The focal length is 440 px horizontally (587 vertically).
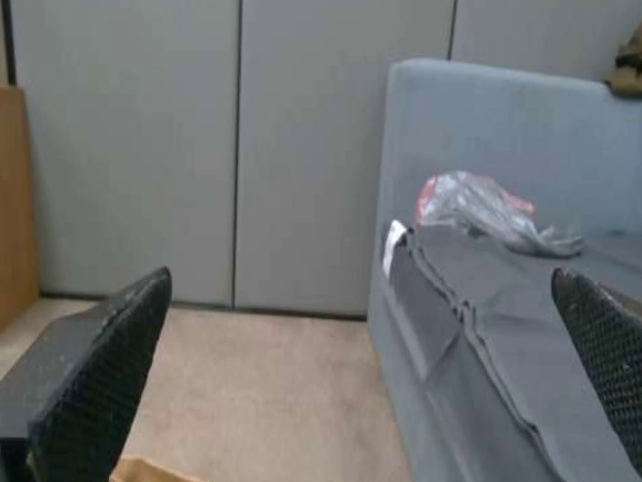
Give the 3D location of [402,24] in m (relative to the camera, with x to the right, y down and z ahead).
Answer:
(0.219, -0.434, 1.185)

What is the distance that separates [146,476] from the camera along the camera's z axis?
2.137 ft

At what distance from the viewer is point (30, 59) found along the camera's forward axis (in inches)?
45.06

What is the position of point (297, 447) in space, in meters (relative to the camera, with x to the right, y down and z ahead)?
(-0.047, 0.305, 0.839)

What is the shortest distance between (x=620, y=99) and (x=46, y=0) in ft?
4.805

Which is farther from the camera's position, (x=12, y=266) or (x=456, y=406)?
(x=12, y=266)

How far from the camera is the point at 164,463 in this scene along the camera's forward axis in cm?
76.5

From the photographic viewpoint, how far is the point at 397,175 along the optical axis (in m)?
1.107

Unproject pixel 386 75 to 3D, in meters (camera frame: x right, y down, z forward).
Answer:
(0.180, -0.340, 1.211)

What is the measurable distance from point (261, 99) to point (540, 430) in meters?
1.005

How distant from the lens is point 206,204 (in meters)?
1.260

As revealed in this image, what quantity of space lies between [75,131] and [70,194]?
136 millimetres

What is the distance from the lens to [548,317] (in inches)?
21.92

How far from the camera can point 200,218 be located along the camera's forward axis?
126.7cm

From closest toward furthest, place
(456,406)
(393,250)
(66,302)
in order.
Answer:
(456,406)
(393,250)
(66,302)

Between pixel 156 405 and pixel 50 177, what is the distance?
63.9 centimetres

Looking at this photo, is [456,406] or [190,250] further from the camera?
[190,250]

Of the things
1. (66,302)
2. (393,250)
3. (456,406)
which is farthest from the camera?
(66,302)

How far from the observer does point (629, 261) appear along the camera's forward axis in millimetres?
873

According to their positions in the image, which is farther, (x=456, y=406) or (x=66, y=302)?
(x=66, y=302)

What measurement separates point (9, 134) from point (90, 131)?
183mm

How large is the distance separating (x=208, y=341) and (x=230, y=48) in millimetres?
586

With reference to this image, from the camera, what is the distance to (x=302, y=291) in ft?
4.382
